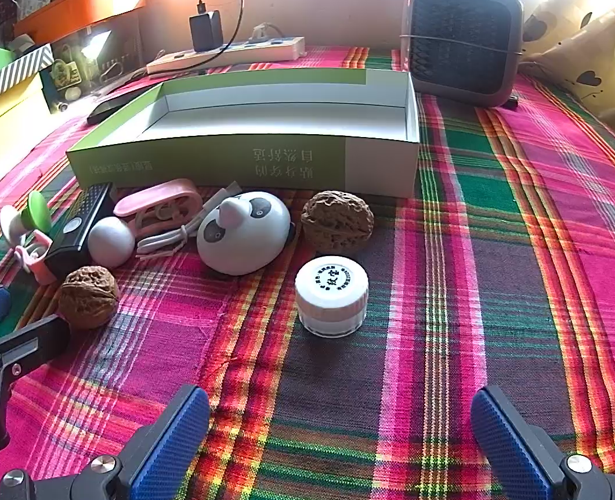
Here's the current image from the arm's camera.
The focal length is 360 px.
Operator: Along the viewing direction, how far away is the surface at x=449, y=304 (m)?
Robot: 0.141 m
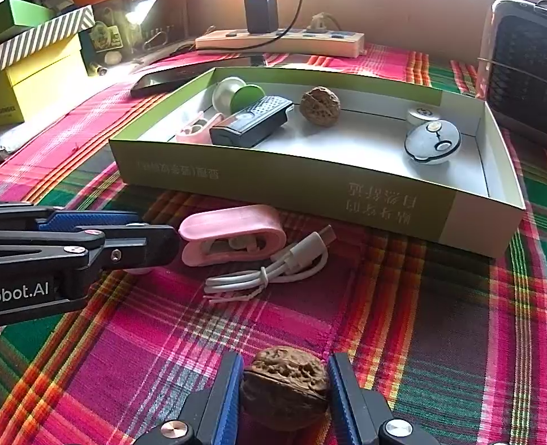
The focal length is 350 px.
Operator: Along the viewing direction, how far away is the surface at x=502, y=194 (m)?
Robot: 0.169 m
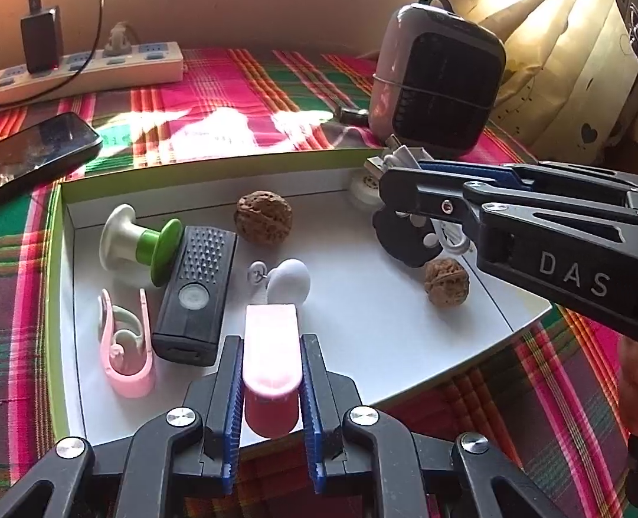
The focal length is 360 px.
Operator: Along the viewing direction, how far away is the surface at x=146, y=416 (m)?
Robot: 0.126 m
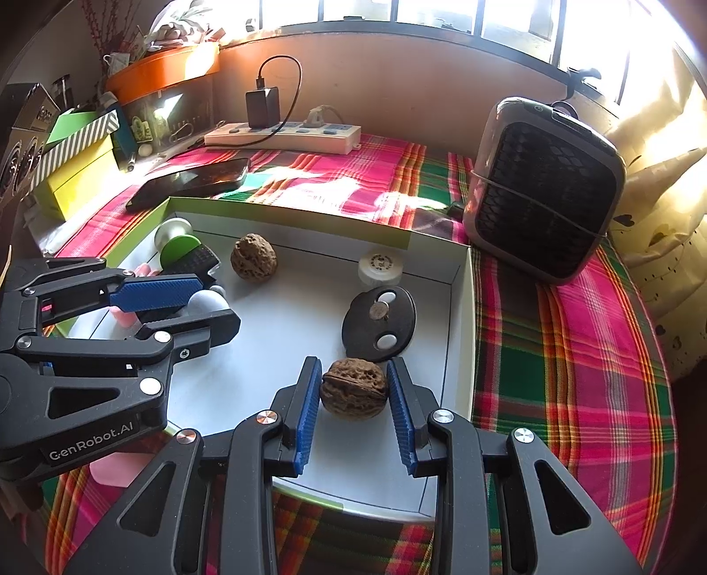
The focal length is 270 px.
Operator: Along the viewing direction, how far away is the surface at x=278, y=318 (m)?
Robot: 0.156 m
